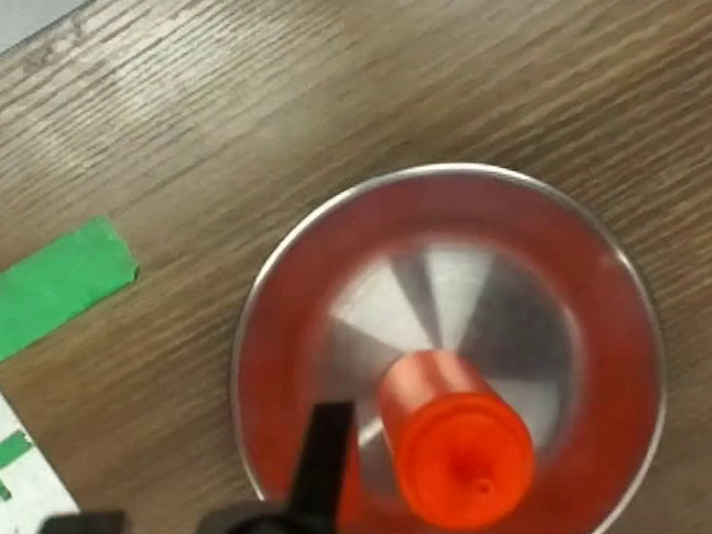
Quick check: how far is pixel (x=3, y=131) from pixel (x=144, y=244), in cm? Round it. 6 centimetres
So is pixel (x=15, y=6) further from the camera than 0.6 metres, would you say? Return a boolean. true
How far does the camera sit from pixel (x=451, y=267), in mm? 333 millimetres
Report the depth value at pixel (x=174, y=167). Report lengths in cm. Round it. 34 centimetres
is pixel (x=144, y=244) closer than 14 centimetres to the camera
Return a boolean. false
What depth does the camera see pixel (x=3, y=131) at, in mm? 338 millimetres
